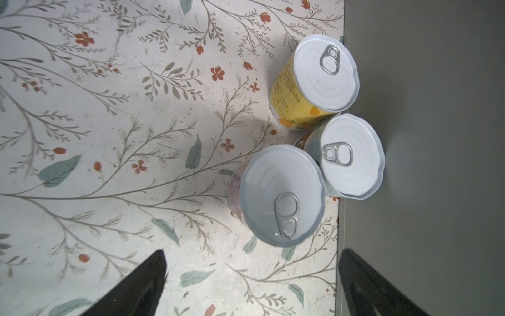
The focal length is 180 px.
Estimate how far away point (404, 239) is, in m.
0.15
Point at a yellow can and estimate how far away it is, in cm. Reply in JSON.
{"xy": [314, 89], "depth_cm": 16.6}
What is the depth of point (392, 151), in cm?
17.1
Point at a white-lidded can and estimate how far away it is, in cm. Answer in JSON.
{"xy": [276, 187], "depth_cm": 14.0}
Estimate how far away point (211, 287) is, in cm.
17.0
